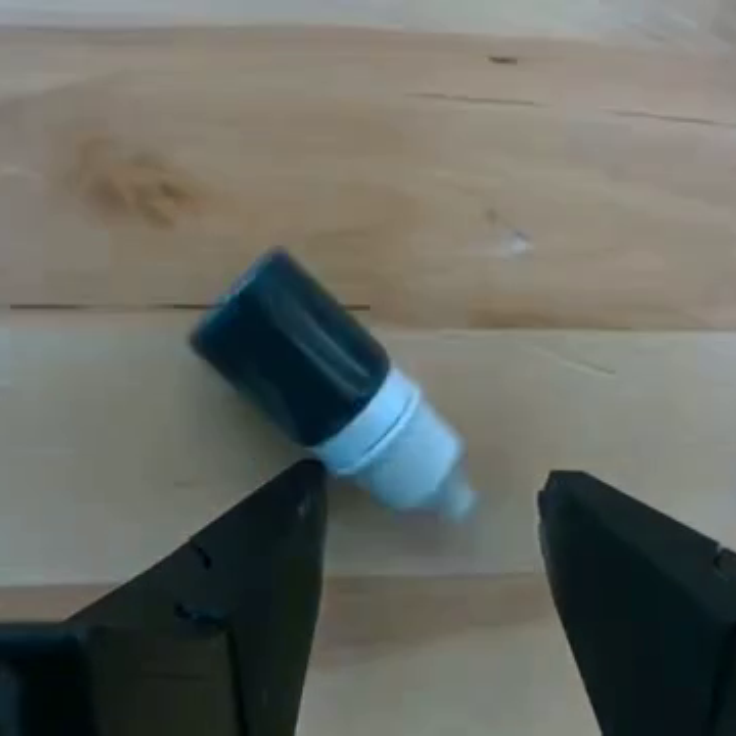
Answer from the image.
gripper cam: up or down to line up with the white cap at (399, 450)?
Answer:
Up
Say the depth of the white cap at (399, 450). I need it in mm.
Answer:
About 98 mm
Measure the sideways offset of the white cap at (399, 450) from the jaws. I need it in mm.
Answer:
7 mm left
